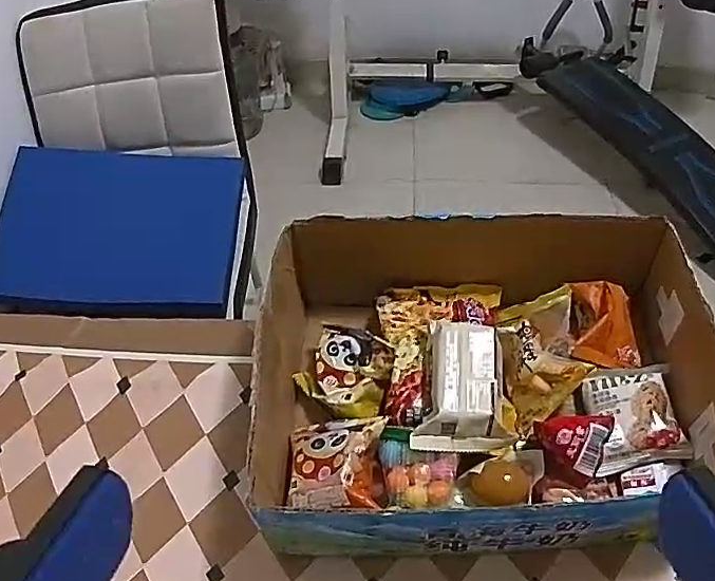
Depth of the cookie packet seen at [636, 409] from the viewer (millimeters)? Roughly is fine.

465mm

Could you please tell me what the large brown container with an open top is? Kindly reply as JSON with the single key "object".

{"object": "cardboard box"}

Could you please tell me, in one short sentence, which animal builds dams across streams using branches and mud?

Beavers build dams across streams using branches and mud.

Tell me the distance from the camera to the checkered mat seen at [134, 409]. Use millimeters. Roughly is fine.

547mm

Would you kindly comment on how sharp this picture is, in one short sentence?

The picture is a little soft, so the small print on the packets is hard to read.

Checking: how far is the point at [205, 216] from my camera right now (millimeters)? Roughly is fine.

1024mm

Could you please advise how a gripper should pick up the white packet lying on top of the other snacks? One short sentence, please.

Please grip it gently by its sides and lift it straight up, so the contents aren't crushed.

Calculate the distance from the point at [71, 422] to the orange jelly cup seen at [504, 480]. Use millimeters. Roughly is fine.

376mm

